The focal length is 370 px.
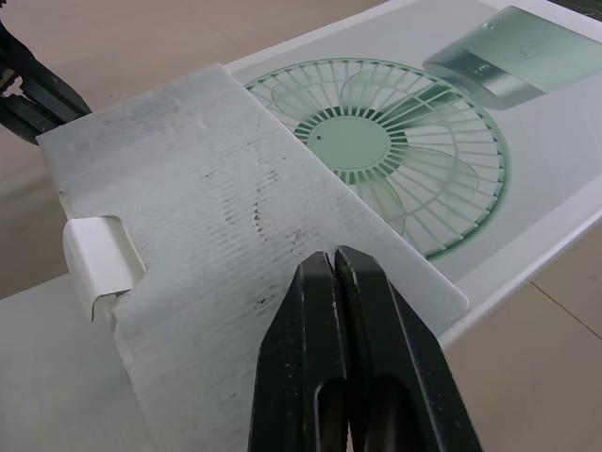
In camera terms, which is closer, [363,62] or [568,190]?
[568,190]

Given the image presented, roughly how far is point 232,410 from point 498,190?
101 mm

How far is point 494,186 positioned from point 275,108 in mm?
86

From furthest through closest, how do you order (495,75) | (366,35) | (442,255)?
1. (366,35)
2. (495,75)
3. (442,255)

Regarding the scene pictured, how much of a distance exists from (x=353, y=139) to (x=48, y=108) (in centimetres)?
14.2

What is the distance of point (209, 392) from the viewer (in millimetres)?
87

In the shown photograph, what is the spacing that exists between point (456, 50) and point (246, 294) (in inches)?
5.74

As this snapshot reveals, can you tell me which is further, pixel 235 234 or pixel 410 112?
pixel 410 112

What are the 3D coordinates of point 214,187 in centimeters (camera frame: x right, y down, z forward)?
(-2.9, -1.3, 12.5)

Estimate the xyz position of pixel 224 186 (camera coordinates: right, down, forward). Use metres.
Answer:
(-0.026, -0.013, 0.125)

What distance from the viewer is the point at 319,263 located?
95 mm

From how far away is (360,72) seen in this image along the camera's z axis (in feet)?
0.530

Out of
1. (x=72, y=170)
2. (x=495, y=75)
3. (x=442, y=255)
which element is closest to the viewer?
(x=442, y=255)

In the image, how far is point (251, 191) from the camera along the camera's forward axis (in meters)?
0.123

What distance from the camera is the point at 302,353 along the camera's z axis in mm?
63

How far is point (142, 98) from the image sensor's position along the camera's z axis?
15.5cm

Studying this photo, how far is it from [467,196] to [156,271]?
0.098 meters

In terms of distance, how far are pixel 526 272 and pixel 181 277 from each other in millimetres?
96

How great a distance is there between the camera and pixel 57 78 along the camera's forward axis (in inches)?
6.82

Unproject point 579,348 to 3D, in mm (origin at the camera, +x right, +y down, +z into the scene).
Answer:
(130, 57, 171)

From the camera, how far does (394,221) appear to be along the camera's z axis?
11.4 centimetres

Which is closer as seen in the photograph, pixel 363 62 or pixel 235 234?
pixel 235 234

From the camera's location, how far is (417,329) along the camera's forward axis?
7.0cm
